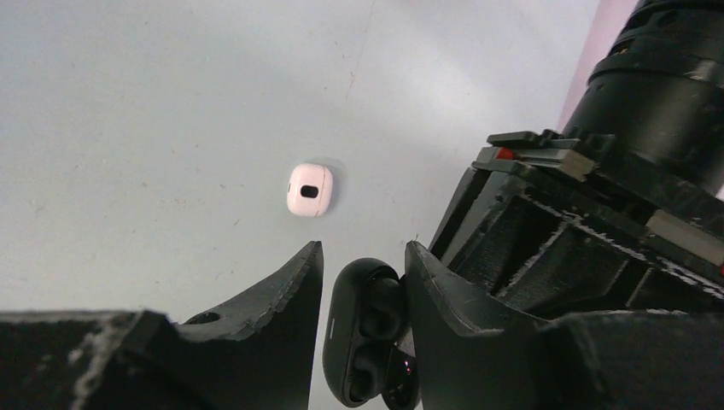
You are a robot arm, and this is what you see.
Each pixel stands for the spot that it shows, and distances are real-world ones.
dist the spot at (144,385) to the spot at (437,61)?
around 47.1 cm
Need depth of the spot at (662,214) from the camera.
around 11.9 cm
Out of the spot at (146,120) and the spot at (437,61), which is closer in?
the spot at (146,120)
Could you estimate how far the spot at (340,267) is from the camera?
around 43.0 cm
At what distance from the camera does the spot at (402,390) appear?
around 16.2 cm
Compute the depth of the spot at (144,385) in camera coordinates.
around 3.5 cm
